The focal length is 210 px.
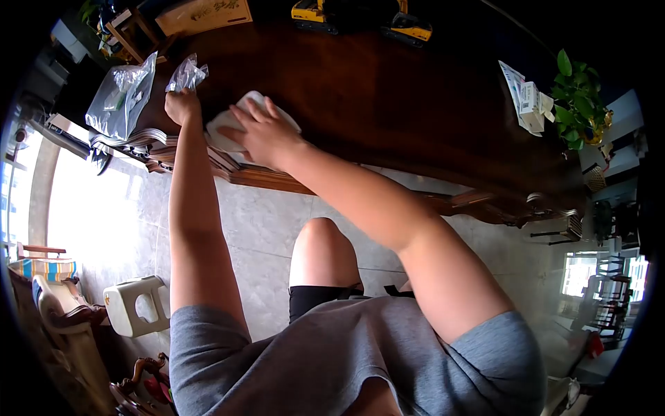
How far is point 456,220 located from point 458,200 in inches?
12.32

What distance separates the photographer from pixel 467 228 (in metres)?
0.91

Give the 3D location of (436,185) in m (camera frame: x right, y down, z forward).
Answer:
(0.425, -0.083, 0.762)

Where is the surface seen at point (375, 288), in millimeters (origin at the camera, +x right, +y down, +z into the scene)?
(200, 347, 844)

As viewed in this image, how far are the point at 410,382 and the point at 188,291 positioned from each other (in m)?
0.26

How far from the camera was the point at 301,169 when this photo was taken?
316mm

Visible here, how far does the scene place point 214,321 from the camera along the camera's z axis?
0.589ft

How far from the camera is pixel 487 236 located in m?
0.91

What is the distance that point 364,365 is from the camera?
164 millimetres

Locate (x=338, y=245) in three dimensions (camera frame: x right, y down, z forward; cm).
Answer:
(2.6, 10.6, 57.7)

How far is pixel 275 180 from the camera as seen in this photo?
2.401ft

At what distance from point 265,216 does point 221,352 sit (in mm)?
742

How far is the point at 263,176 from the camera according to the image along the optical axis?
72.2cm

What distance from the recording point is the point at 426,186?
2.578 ft

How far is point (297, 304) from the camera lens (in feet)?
1.79

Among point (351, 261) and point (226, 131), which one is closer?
point (226, 131)

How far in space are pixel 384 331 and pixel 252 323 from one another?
79.5cm

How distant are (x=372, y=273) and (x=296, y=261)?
0.41 meters

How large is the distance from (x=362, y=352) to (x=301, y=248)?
40.7 centimetres

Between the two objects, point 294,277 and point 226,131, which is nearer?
point 226,131
